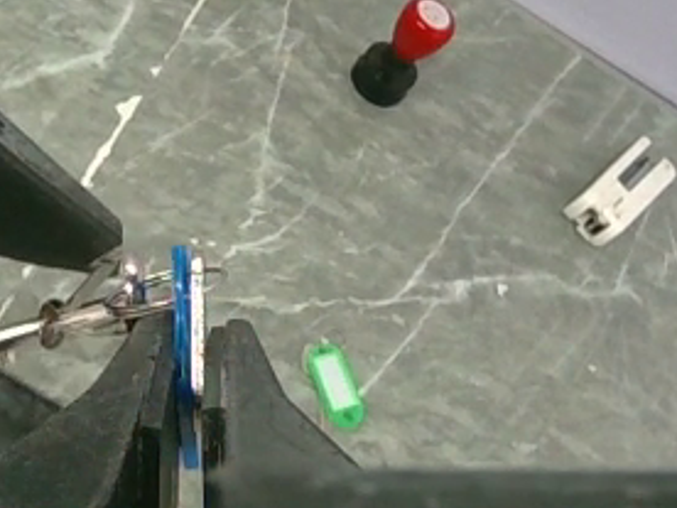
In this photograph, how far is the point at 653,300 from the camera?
2.278 ft

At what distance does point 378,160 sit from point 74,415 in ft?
1.780

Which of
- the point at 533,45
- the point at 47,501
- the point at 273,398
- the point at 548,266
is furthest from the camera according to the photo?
the point at 533,45

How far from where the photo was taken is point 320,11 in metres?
0.672

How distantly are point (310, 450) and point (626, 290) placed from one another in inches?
24.75

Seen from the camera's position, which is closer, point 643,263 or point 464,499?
point 464,499

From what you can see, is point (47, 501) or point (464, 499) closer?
point (464, 499)

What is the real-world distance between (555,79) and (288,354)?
35.2 cm

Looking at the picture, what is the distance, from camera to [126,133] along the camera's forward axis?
55.2 centimetres

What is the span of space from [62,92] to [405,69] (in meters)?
0.226

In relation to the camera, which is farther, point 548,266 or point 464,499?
point 548,266

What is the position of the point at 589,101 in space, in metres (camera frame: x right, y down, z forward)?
(0.192, -0.118, 0.766)

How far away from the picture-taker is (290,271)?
1.846 ft

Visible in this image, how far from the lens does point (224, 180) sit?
0.569 metres

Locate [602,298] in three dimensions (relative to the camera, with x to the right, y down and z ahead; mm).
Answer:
(175, 29, 672)

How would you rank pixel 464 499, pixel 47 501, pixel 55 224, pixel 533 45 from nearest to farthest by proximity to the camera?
pixel 464 499
pixel 47 501
pixel 55 224
pixel 533 45

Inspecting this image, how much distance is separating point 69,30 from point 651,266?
43.3 cm

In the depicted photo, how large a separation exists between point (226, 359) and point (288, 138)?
49.4cm

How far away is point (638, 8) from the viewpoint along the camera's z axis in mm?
776

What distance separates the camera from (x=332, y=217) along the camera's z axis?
595 millimetres

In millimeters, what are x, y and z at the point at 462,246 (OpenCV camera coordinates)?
(78, -5, 634)

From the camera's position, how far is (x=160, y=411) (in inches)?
4.05

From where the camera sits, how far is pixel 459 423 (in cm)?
57.1
